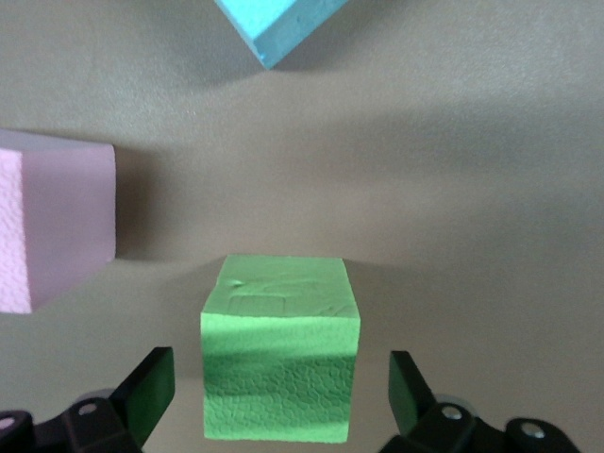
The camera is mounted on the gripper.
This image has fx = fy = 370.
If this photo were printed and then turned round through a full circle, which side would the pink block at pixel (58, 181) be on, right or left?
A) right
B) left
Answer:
B
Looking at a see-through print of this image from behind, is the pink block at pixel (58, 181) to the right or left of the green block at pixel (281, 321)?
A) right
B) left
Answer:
A
